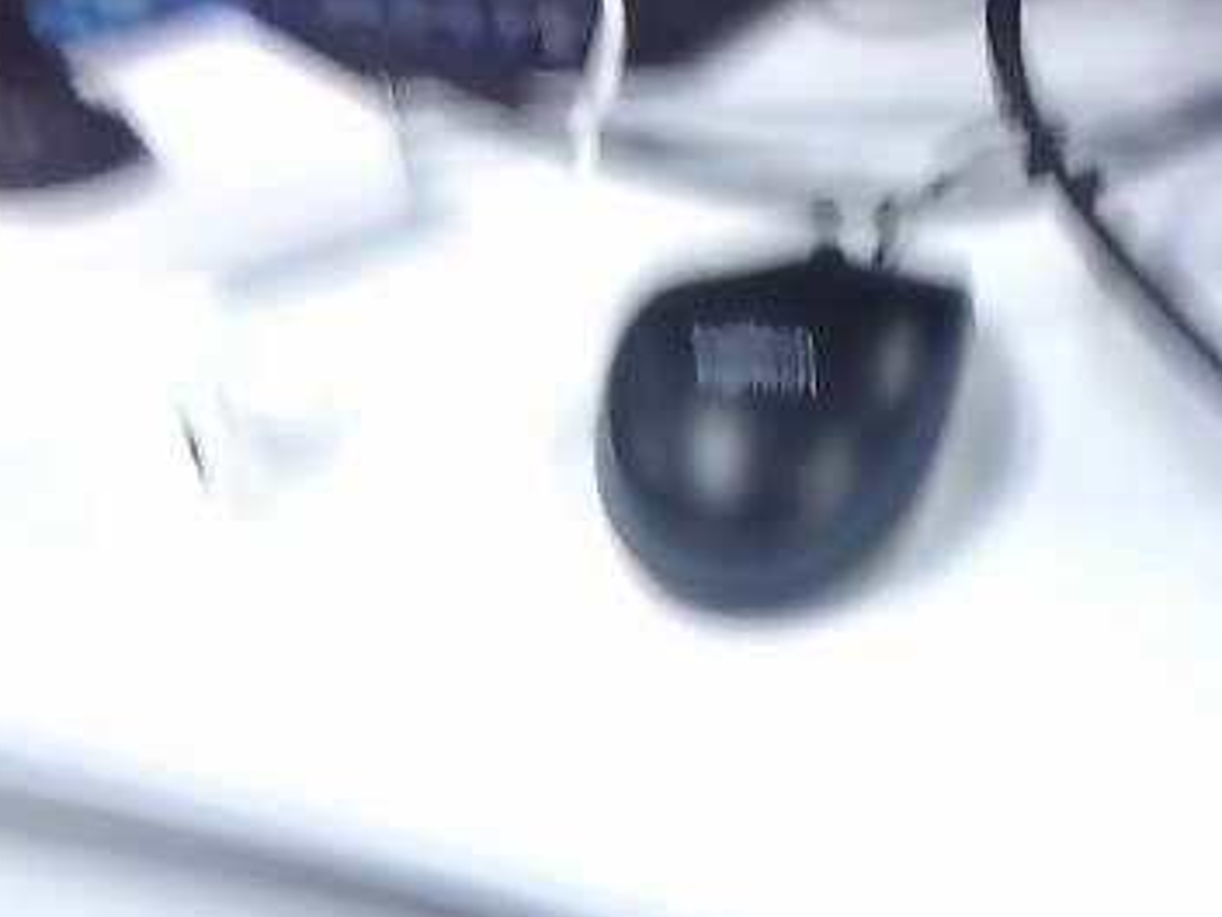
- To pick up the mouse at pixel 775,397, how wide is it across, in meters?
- 0.054 meters
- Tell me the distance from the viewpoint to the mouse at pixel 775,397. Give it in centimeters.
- 25.2 centimeters
